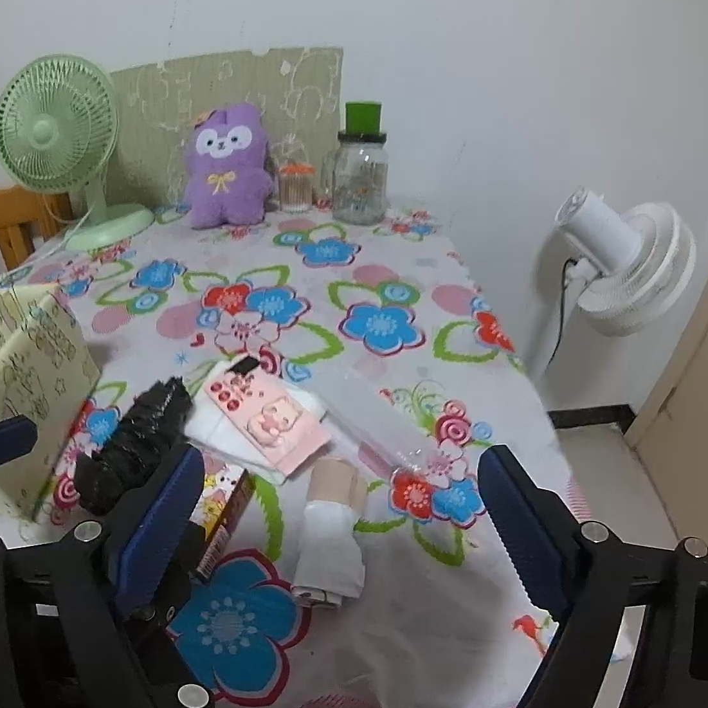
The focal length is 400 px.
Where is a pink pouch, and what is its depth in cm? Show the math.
Position in the image: (255, 402)
Endpoints: (243, 433), (287, 393)
Size in pixels = sqrt((287 - 243)**2 + (433 - 393)**2) = 59 px
Physical size ~ 3.9 cm
Depth = focal length * physical size / size in pixels = 400 * 3.9 / 59 = 26.4 cm
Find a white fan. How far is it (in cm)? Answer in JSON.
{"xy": [638, 260], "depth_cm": 53.9}
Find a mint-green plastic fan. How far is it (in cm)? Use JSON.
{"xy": [55, 121], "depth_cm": 37.1}
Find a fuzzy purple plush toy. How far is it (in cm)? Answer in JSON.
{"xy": [231, 185], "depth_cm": 55.0}
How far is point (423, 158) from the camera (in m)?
0.661
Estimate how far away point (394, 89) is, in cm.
58.1
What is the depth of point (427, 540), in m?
0.210
